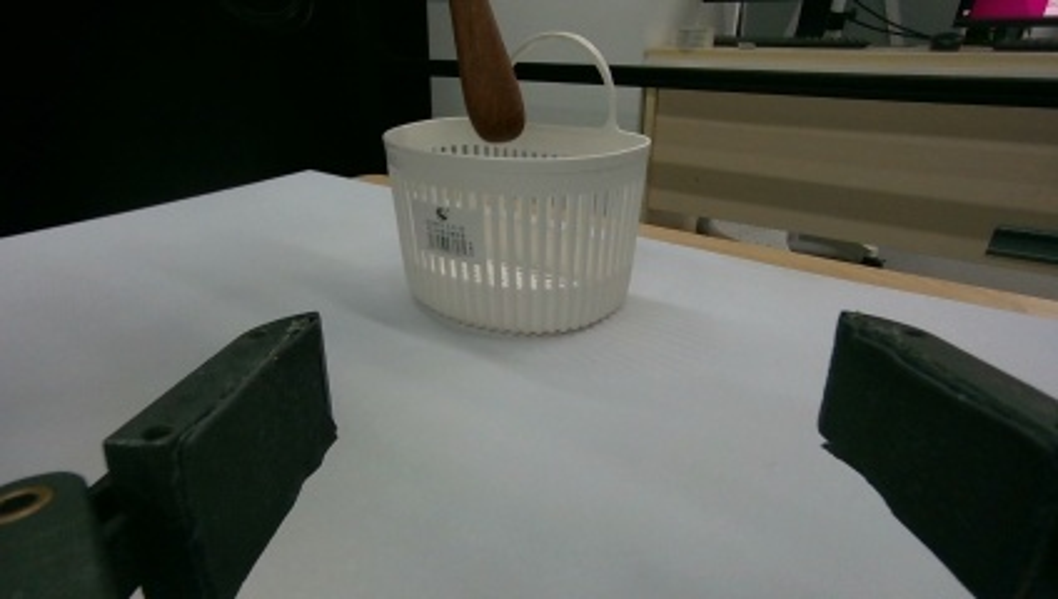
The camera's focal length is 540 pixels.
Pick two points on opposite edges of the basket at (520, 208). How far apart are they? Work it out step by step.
Physical span ≈ 14.4 cm
Edges: (394, 207), (644, 168)
Apparent span = √((644 − 394)² + (207 − 168)²) = 253 px
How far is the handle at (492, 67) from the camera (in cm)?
26.5
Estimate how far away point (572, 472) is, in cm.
21.6
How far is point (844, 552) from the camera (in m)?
0.183
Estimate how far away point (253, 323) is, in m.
0.325
